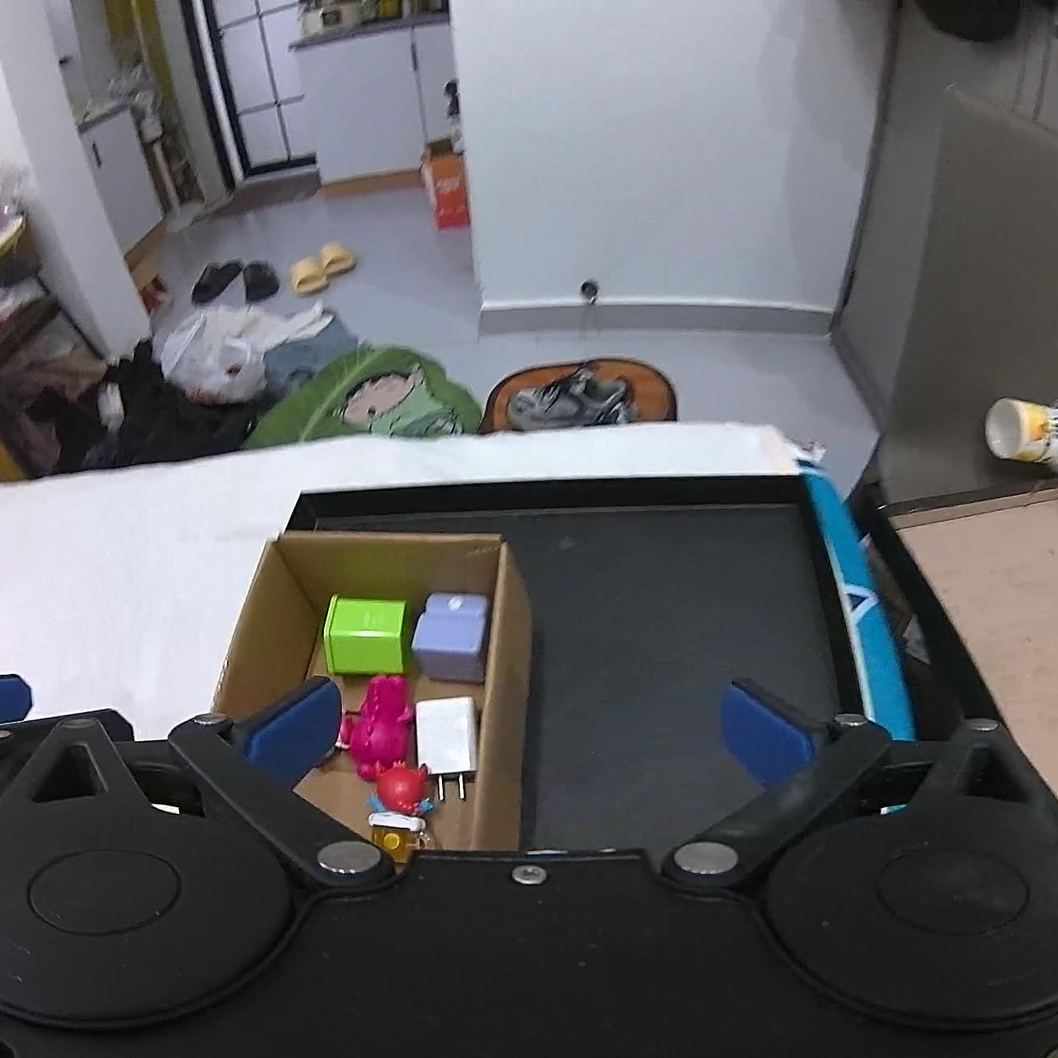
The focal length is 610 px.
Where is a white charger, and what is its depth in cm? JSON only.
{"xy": [445, 737], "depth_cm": 35.3}
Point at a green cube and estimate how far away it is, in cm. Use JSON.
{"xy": [366, 636], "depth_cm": 37.4}
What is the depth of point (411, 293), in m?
1.67
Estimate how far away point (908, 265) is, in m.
1.02
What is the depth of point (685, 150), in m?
1.13
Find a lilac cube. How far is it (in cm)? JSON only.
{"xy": [452, 637], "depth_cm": 37.4}
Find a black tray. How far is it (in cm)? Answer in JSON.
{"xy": [659, 611], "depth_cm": 43.3}
